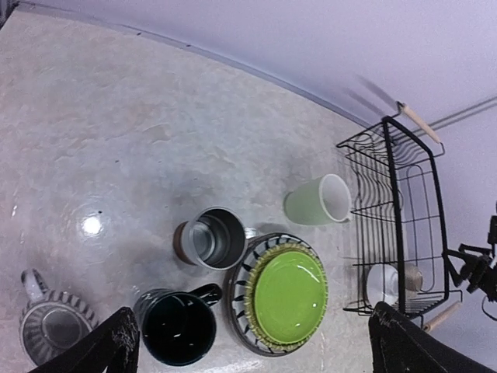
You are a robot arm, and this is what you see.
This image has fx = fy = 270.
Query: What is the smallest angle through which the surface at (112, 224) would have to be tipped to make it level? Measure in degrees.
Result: 0°.
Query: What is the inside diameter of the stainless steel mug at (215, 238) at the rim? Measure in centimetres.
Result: 7 cm.
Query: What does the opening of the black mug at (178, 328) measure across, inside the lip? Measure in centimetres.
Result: 8 cm.
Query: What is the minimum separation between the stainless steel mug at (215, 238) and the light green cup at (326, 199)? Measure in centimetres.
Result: 14 cm.
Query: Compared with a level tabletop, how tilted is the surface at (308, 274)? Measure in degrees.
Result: 12°.
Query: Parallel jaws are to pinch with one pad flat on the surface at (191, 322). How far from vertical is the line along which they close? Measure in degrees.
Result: 58°.
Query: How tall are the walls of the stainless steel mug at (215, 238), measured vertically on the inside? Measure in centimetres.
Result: 8 cm.
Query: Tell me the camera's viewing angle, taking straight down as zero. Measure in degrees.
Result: 37°.
